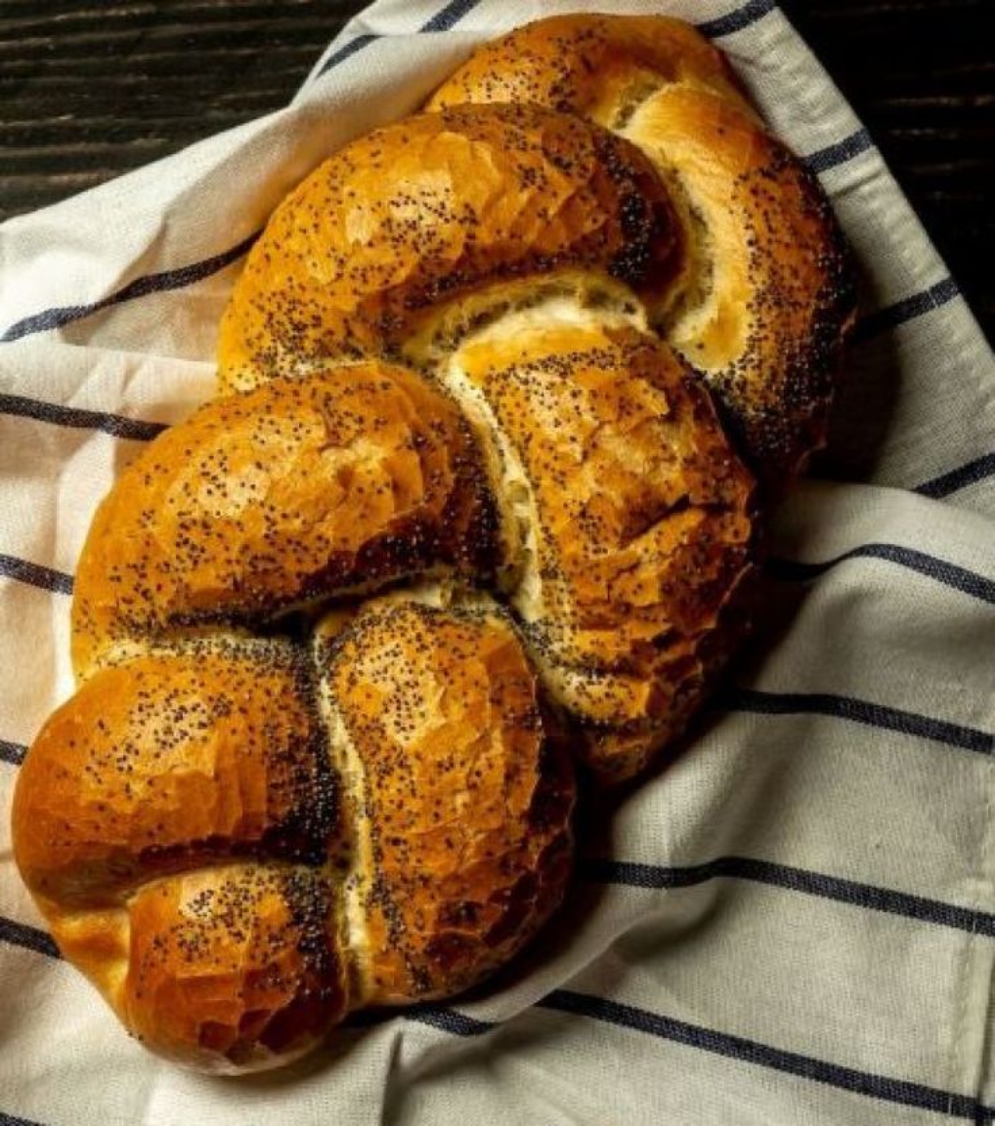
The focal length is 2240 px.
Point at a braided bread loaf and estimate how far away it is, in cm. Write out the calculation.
Location: (428, 544)
Edge pixels: (144, 1040), (720, 57)
Apparent span = √((720 - 144)² + (1040 - 57)²) = 1139 px
Actual span ≈ 29.0 cm
Depth = focal length · actual span / apparent span = 2240 · 29.0 / 1139 = 57.0 cm
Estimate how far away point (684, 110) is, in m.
0.608
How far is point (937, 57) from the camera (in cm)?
69.5
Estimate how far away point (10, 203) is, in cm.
72.2
